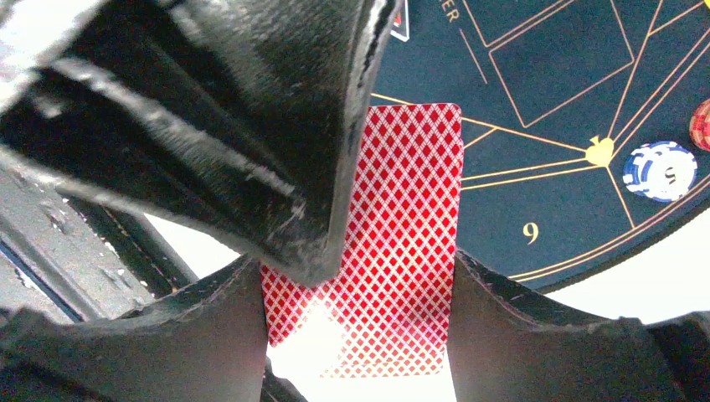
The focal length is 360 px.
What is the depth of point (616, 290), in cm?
29.7
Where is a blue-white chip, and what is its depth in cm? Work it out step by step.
Position in the image: (661, 169)
Edges: (652, 198), (669, 141)
Size in the image = sqrt((669 - 652)^2 + (198 - 141)^2) = 59 px
Real size: about 4.3 cm
Depth = focal length * real size / size in the image = 360 * 4.3 / 59 = 26.2 cm
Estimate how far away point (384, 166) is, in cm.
10.4
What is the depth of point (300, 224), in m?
0.085
